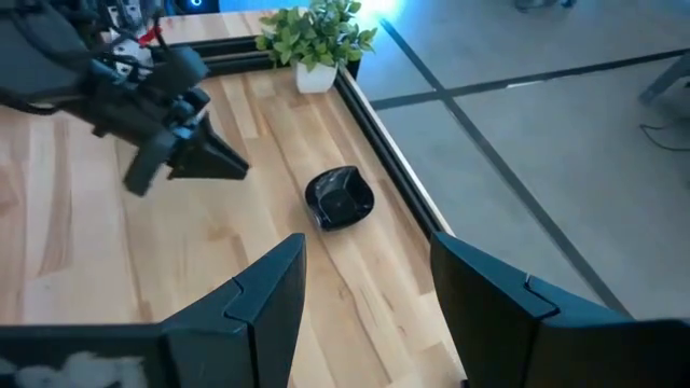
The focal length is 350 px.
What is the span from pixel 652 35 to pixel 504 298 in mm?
4161

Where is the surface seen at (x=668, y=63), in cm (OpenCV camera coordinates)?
(258.8, -101.6, 276.0)

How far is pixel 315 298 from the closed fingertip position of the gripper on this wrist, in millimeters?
315

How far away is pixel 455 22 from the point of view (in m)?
2.59

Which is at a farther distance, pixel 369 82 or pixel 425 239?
pixel 369 82

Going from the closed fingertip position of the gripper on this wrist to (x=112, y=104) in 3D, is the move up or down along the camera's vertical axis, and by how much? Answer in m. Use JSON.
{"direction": "up", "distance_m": 0.098}

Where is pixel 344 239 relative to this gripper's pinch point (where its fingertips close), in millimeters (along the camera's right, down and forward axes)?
(-9, 44, 343)

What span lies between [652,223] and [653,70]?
5.254 feet

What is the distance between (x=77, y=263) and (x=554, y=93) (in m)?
2.61

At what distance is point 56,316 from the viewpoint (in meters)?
0.35

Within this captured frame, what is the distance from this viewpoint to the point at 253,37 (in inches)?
24.72

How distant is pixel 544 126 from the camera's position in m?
2.04

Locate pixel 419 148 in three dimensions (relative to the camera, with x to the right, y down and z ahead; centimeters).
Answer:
(38.8, -21.7, 177.8)

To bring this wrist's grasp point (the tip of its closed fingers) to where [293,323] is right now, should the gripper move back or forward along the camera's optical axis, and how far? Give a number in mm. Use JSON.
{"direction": "back", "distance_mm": 20}

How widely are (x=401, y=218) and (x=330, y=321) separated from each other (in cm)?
17.2

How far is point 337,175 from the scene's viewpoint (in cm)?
47.7

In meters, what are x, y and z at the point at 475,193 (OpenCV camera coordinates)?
(0.633, 0.011, 1.671)

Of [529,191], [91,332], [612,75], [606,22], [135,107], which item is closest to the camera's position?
[91,332]

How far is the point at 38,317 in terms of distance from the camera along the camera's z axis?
0.35m

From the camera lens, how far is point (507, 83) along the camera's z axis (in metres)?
2.23

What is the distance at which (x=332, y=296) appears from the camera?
1.337ft

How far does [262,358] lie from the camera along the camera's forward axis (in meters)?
0.07

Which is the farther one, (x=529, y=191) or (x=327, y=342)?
(x=529, y=191)

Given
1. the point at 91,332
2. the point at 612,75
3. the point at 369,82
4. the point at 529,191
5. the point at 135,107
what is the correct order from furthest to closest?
the point at 612,75, the point at 369,82, the point at 529,191, the point at 135,107, the point at 91,332

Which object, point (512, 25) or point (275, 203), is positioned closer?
point (275, 203)

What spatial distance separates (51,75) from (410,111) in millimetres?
1809

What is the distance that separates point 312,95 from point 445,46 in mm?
2090
